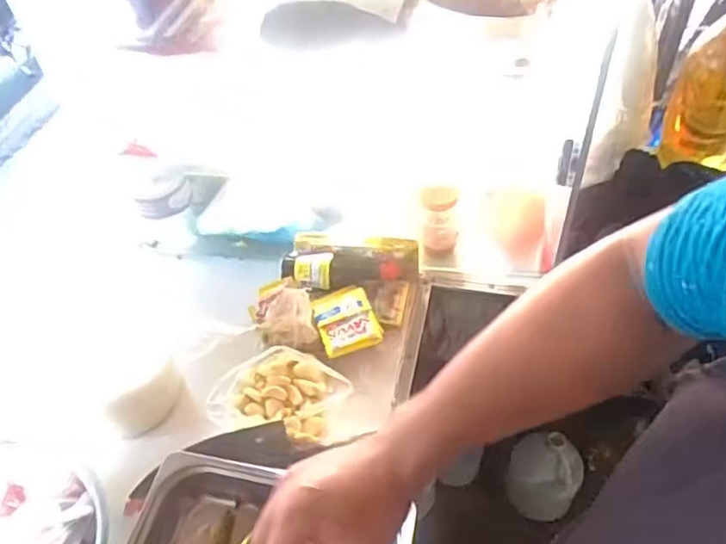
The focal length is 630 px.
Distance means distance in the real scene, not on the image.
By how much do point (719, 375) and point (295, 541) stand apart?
0.984 feet

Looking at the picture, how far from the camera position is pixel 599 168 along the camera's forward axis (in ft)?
2.924

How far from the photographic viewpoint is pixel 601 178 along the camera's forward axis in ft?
2.971

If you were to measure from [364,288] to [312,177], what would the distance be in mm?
159

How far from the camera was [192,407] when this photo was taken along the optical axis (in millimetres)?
744

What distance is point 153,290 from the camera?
94.4 cm

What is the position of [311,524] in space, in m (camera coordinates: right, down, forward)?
(-0.036, 0.178, 0.442)

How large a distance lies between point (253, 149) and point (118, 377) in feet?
1.387

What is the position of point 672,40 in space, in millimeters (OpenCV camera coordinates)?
(492, -368, 998)

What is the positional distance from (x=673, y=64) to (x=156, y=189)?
2.850 feet

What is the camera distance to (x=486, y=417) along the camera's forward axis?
462 millimetres

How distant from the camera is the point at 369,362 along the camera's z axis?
2.557ft

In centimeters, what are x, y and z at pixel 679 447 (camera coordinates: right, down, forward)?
(14.6, 8.1, 28.9)

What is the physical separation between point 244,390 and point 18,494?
0.812 feet

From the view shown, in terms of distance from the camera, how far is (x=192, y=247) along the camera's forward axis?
91.7 cm

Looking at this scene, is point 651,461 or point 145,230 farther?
point 145,230

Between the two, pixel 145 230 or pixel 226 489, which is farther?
pixel 145 230

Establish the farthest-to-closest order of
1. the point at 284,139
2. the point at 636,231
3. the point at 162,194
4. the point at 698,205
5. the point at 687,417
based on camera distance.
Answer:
the point at 162,194 > the point at 284,139 > the point at 636,231 > the point at 698,205 > the point at 687,417

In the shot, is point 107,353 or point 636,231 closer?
point 636,231

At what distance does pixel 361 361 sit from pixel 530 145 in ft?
1.083

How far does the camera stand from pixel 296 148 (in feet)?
2.528

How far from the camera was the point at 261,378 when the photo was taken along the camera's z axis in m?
0.756

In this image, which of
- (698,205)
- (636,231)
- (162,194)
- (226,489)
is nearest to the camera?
(698,205)
